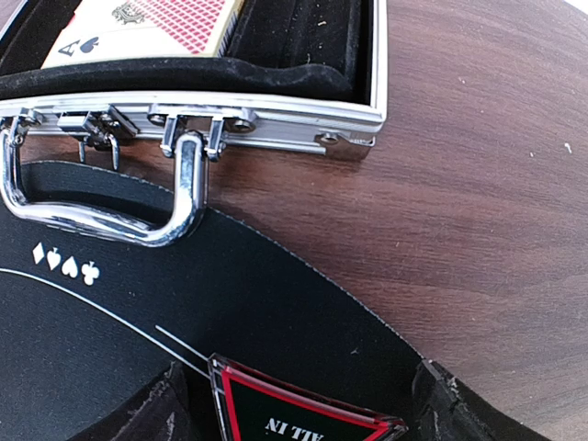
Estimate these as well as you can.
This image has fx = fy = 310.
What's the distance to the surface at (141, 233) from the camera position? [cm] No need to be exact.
9 centimetres
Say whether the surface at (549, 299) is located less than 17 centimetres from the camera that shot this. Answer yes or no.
yes
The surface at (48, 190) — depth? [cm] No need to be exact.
11 centimetres
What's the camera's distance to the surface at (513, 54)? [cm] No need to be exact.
13 centimetres
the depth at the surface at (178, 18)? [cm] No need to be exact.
10 centimetres
